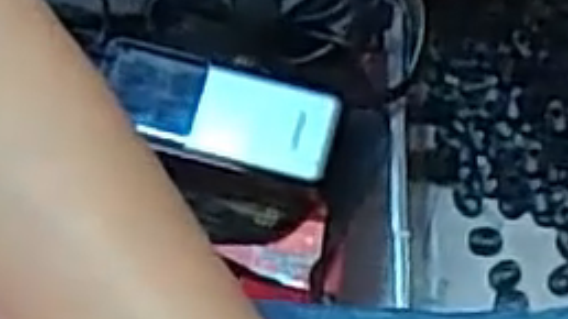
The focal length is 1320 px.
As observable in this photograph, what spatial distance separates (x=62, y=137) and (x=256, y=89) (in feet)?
1.23

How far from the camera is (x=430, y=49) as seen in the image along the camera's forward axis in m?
0.87

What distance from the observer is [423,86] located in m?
0.87

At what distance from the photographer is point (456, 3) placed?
865mm

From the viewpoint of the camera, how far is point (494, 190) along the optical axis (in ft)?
2.80

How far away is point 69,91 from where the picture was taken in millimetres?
322

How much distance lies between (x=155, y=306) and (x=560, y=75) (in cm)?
60.1

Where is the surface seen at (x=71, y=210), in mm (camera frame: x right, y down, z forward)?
(-47, 11, 303)

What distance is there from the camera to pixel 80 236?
29.9 cm

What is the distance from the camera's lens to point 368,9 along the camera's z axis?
0.69 m

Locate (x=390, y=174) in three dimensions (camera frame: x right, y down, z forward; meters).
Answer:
(0.059, 0.009, 0.728)

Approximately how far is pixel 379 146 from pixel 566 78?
7.34 inches

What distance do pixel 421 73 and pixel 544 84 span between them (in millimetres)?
81

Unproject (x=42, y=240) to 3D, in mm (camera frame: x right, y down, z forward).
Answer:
(-53, 18, 300)

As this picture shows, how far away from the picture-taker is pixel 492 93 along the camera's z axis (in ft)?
2.82

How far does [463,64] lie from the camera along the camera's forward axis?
86.5cm
